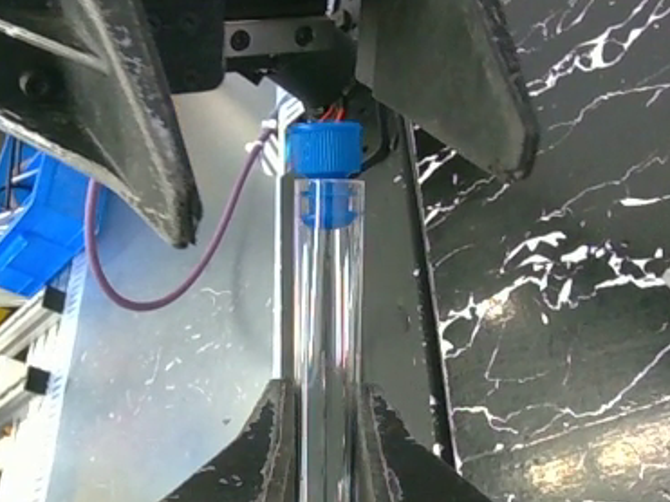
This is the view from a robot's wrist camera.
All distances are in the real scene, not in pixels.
Between pixel (636, 394) and pixel (288, 439), what's the distance? No need to be exact. Answer in a sentence.
Answer:
The direct distance between pixel (636, 394) and pixel (288, 439) works out to 0.24 m.
Between pixel (349, 24) and pixel (242, 120), what's the distance? No need to be exact. Answer in a sentence.
Answer:
The direct distance between pixel (349, 24) and pixel (242, 120) works out to 0.16 m.
Between pixel (634, 271) and pixel (564, 248), what's the distance? No need to be exact. Answer in a sentence.
Answer:
The direct distance between pixel (634, 271) and pixel (564, 248) works out to 0.04 m.
Along the viewing direction, how far away is pixel (349, 24)? No need to be exact. Answer in a sentence.
Answer:
Measured from the camera, pixel (349, 24) is 0.58 m away.
what is distance of pixel (288, 439) to the camera
No need to be exact. Answer in a sentence.
Answer:
From the lens, pixel (288, 439) is about 0.11 m away.
Depth check: which is nearer the camera, pixel (564, 248) or pixel (636, 394)? Answer in a sentence.
Answer:
Comparing pixel (564, 248) and pixel (636, 394), the smaller distance from the camera belongs to pixel (636, 394).
